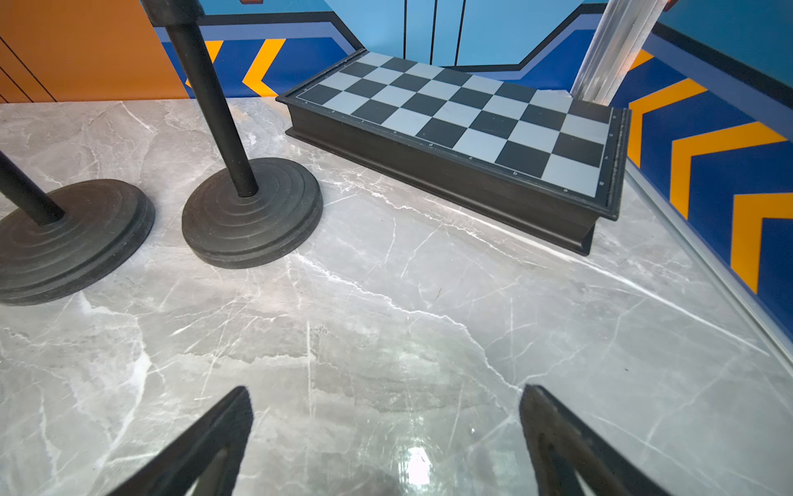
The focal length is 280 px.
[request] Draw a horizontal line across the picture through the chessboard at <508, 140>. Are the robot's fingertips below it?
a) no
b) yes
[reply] b
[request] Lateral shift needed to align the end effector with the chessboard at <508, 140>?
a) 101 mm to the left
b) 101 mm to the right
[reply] b
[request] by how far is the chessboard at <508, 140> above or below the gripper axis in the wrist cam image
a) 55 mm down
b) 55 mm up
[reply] b
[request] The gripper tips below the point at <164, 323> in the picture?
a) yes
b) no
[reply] a
